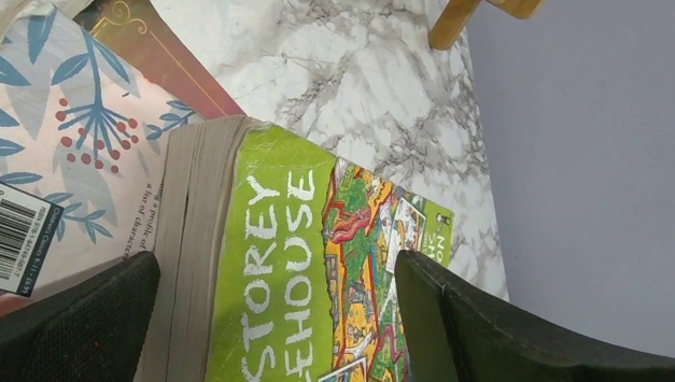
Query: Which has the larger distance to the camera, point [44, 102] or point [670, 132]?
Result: point [670, 132]
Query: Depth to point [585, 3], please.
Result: about 66.9 centimeters
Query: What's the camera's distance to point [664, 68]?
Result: about 63.4 centimeters
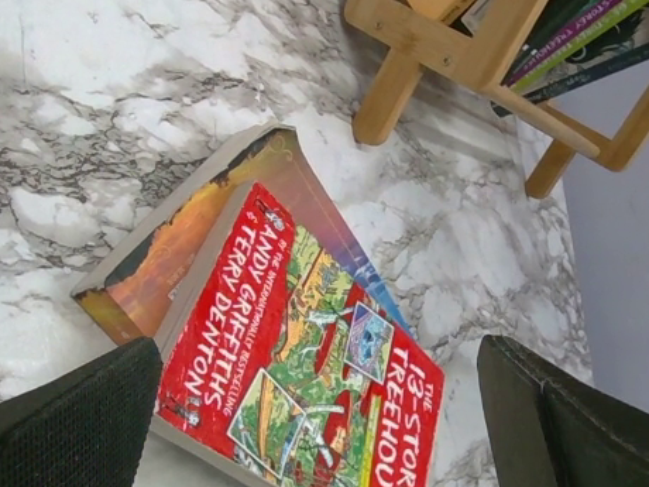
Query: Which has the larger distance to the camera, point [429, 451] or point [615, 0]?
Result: point [615, 0]
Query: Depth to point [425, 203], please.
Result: about 53.6 centimeters
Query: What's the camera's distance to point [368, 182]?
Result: about 47.4 centimeters
